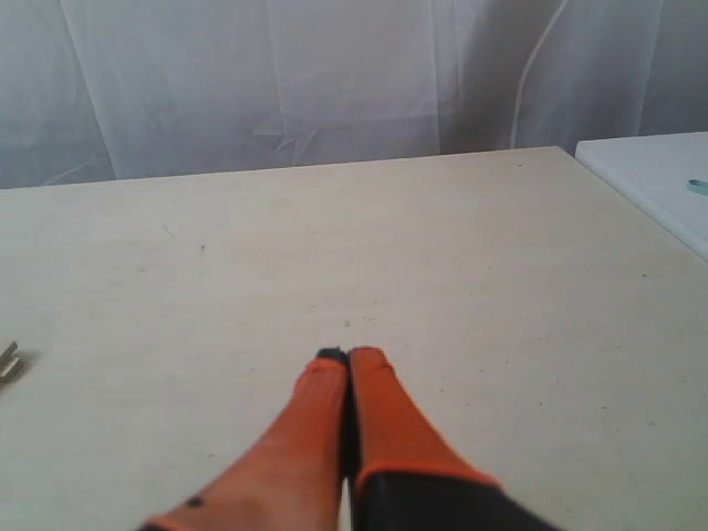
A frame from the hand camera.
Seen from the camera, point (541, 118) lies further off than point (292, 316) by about 0.36 m.
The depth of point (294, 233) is 0.55 m.
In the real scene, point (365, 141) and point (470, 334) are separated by 0.45 m, point to point.
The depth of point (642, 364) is 0.37 m.
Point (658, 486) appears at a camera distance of 0.30 m.
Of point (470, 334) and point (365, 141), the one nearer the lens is point (470, 334).
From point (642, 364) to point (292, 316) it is 0.25 m.
